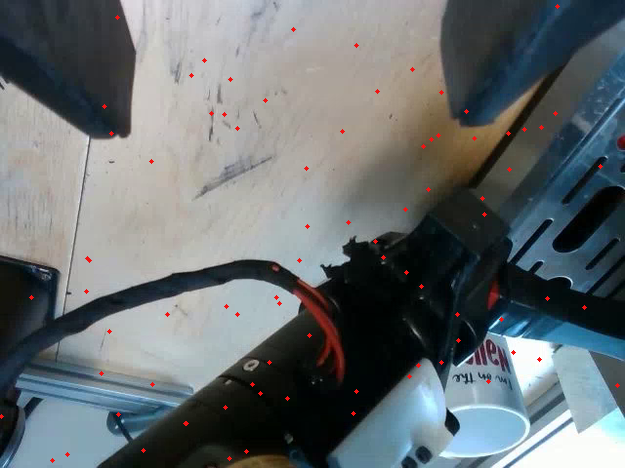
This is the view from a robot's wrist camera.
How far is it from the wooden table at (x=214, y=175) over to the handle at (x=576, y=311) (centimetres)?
Somewhere around 24.5 centimetres.
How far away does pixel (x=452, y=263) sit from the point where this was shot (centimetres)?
Estimated at 24.5 centimetres.
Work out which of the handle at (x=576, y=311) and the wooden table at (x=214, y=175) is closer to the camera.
That would be the handle.
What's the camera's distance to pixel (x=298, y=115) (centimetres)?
Depth: 37.4 centimetres.
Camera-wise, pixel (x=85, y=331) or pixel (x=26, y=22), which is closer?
The closer one is pixel (x=26, y=22).
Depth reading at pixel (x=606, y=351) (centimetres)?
26.8 centimetres.
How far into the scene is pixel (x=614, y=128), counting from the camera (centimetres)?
31.0 centimetres from the camera.
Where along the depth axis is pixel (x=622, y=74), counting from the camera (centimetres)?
Pixel (x=622, y=74) sits about 29.1 centimetres away.
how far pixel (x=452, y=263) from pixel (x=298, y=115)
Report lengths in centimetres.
My estimate is 16.8 centimetres.
